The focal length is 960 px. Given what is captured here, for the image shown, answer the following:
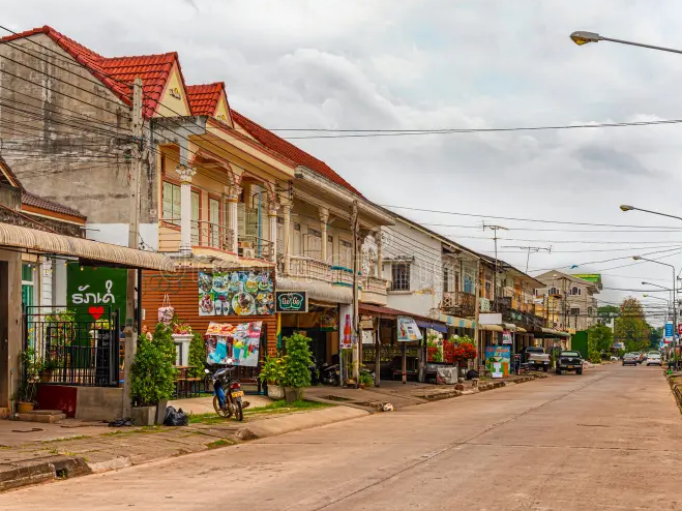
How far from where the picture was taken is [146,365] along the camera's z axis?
59.1ft

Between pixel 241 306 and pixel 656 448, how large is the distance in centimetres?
1166

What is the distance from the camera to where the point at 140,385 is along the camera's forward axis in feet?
59.5

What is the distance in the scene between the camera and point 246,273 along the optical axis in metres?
24.8

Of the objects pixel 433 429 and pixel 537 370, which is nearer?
pixel 433 429

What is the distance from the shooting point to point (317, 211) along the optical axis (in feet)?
130

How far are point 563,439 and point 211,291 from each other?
424 inches

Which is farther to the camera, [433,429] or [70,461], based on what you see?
[433,429]

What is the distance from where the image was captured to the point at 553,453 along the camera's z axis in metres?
15.0

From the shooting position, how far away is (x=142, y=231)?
27.5 metres

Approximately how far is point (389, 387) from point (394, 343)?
6.50 metres

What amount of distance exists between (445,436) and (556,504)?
8.14 m

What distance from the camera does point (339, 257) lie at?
43.8m

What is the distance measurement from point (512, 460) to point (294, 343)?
1160 cm

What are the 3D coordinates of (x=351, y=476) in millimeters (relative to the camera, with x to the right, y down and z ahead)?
(130, 2791, 12162)

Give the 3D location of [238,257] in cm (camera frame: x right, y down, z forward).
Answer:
(-333, 5, 3117)

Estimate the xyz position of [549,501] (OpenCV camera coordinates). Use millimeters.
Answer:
(2191, 2590, 10200)

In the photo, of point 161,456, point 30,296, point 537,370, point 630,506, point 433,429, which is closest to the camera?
point 630,506

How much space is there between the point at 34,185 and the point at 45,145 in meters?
1.24

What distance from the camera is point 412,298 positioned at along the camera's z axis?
57.9m

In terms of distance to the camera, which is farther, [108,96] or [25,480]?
[108,96]

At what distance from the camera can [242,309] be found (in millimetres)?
24664

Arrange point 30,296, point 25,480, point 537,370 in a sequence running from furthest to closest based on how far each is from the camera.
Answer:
point 537,370 → point 30,296 → point 25,480
